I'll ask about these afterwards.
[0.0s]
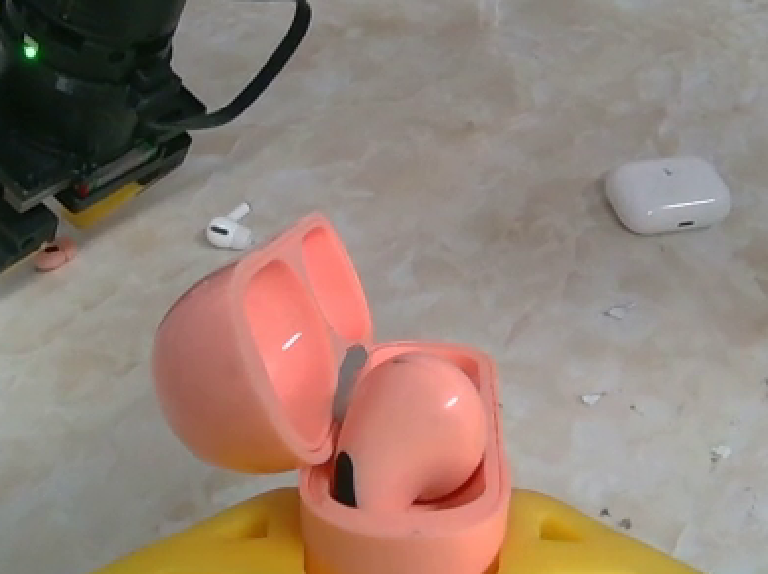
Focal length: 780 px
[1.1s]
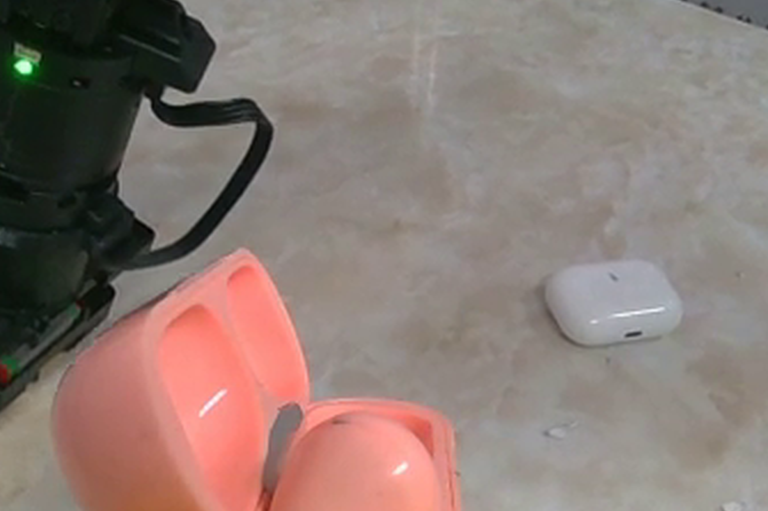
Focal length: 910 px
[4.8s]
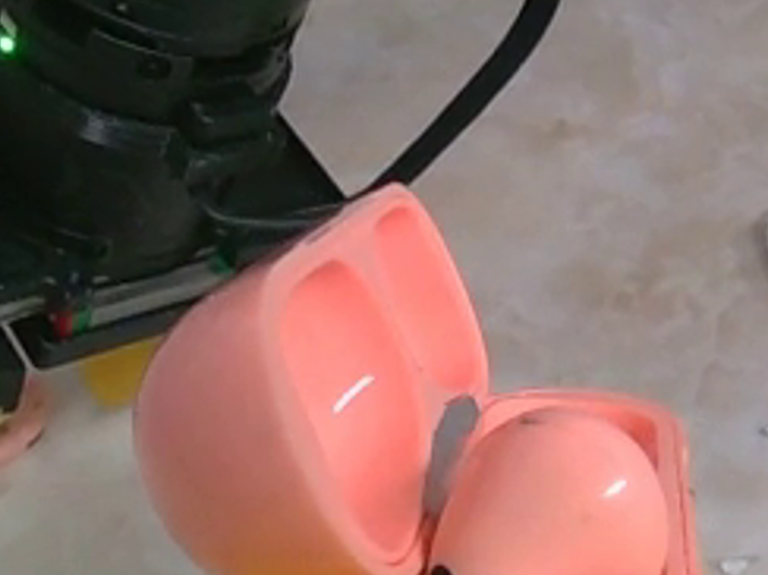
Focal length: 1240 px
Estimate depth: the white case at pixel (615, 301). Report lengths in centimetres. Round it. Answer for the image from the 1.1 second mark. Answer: I'd estimate 41 cm.
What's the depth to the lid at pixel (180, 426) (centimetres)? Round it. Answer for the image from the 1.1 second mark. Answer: Somewhere near 7 cm.
